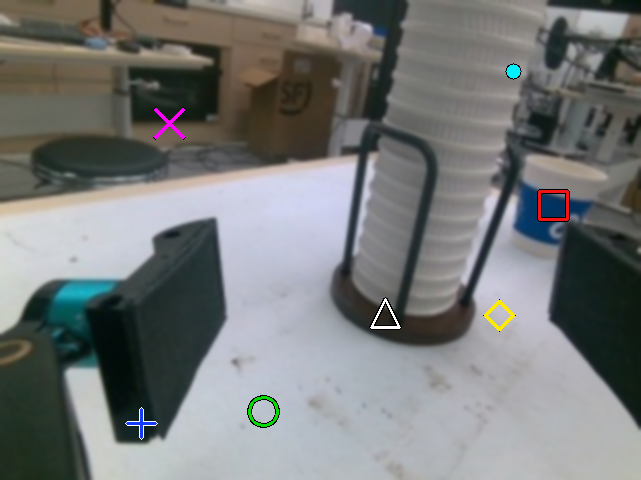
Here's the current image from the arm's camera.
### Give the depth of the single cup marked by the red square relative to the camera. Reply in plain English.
About 41.1 cm.

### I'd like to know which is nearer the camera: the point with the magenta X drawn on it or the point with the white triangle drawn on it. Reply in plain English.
Pretty sure it's the point with the white triangle drawn on it.

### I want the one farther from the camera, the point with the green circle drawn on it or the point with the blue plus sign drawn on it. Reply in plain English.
The point with the green circle drawn on it, it's more distant.

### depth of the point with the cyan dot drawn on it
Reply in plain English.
Maybe 22.6 cm.

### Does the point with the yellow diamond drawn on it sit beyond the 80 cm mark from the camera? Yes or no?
No.

